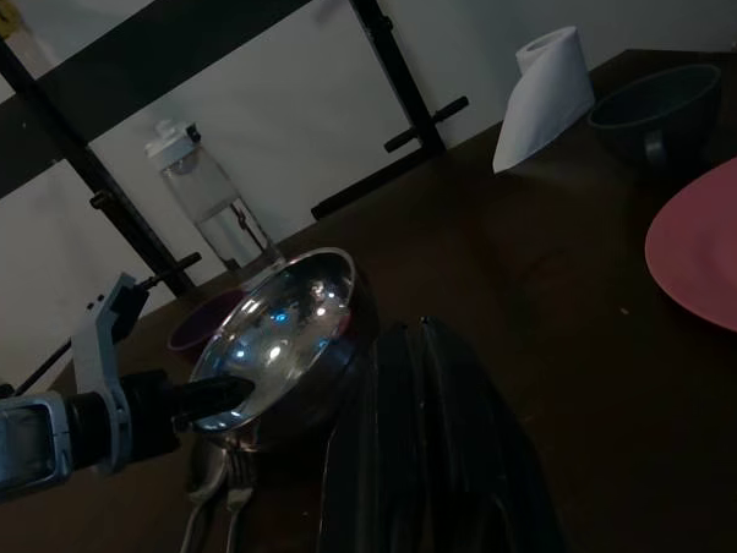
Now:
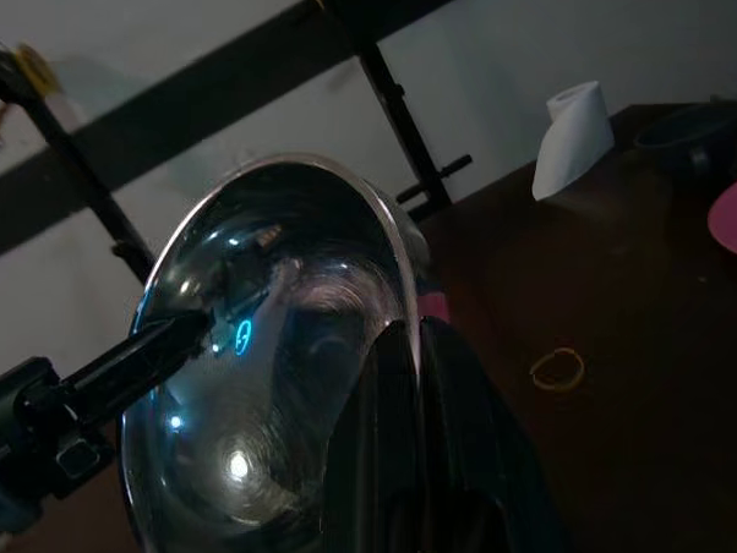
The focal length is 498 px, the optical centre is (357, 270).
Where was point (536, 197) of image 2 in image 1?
[496, 169]
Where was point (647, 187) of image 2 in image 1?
[604, 170]
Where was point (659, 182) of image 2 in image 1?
[618, 165]
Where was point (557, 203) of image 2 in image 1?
[513, 179]
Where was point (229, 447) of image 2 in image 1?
out of view
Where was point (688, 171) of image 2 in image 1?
[643, 160]
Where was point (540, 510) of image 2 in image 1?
on the gripper
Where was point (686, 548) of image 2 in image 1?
out of view
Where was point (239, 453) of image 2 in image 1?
out of view
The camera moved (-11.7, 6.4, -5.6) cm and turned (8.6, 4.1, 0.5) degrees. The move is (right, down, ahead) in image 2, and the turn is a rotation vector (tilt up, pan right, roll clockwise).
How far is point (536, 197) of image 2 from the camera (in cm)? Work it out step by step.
In image 1: (496, 169)
Lens distortion: small
With the camera's turn undone = (496, 169) rotated by (-8.6, -4.1, -0.5) degrees = (455, 245)
Disparity in x = 455 - 536 = -81 px
Pixels from centre = 455 - 357 = 98 px
Depth = (focal length * move right - pixels from centre * move ahead) / disparity = (498 * (-11.7) - 98 * (-5.6)) / (-81) = (-5826.6 - (-548.8)) / (-81) = -5277.8 / (-81) = 65.2 cm
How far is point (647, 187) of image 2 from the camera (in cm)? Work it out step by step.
In image 1: (604, 170)
Lens distortion: small
With the camera's turn undone = (604, 170) rotated by (-8.6, -4.1, -0.5) degrees = (556, 246)
Disparity in x = 556 - 647 = -91 px
Pixels from centre = 556 - 357 = 199 px
Depth = (focal length * move right - pixels from centre * move ahead) / disparity = (498 * (-11.7) - 199 * (-5.6)) / (-91) = (-5826.6 - (-1114.4)) / (-91) = -4712.2 / (-91) = 51.8 cm
